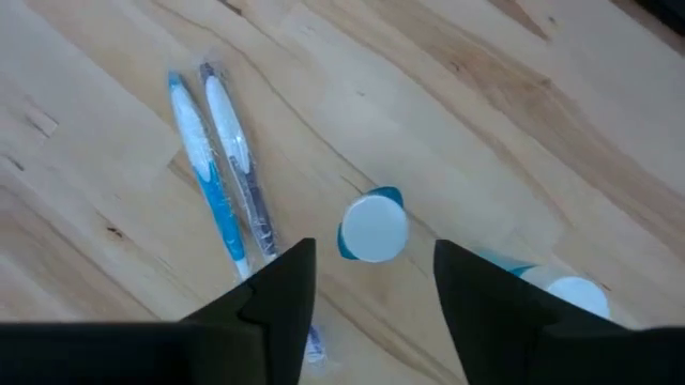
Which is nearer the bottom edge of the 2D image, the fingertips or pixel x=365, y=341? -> pixel x=365, y=341
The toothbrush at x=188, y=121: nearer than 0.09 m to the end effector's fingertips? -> no
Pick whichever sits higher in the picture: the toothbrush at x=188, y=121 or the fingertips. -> the toothbrush at x=188, y=121
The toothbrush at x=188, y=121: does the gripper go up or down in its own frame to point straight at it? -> up
